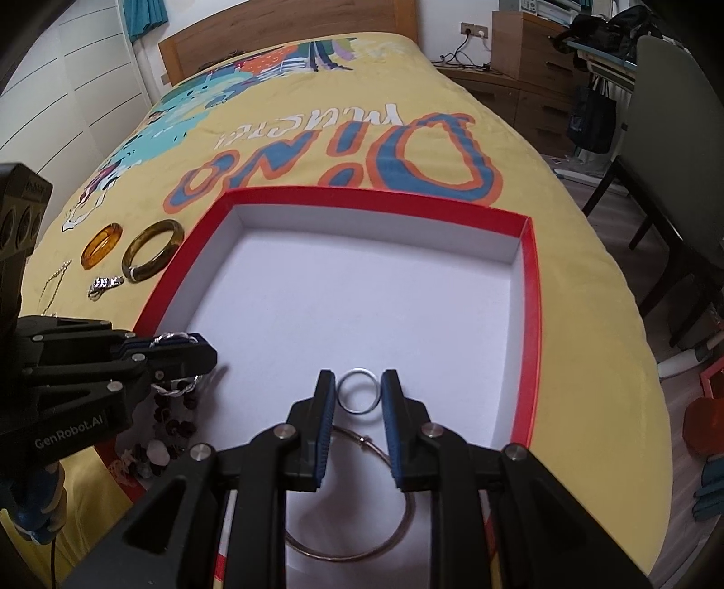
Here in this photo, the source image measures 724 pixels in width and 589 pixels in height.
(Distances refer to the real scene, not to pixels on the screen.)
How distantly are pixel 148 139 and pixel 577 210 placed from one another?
99.3cm

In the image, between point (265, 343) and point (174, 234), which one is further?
point (174, 234)

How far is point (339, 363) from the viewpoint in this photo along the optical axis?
0.141 metres

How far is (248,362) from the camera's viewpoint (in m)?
0.147

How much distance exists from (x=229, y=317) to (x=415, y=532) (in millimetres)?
160

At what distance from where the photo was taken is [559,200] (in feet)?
0.698

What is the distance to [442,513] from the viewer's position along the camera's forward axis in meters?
0.046

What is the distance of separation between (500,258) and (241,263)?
0.174 metres

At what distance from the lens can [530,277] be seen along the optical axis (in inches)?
4.51

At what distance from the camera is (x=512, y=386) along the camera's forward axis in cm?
10.8

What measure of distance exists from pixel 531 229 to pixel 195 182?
337mm

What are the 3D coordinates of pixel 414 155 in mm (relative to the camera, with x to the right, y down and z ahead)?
(55, -146, 239)

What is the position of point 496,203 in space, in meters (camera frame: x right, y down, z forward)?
(0.115, -0.084, 0.199)

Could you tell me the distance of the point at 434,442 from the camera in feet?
0.235

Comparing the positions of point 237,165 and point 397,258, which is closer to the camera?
point 397,258

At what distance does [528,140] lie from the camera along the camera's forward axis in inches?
44.25

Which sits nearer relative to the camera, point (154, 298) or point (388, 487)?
point (388, 487)

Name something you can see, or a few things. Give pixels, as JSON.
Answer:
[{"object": "thin silver hoop", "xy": [362, 439]}, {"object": "fine chain", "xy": [59, 272]}, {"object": "amber bangle", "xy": [101, 244]}, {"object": "dark beaded bracelet", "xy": [171, 423]}, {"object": "small silver ring", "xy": [344, 405]}, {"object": "twisted silver bracelet", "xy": [176, 392]}]
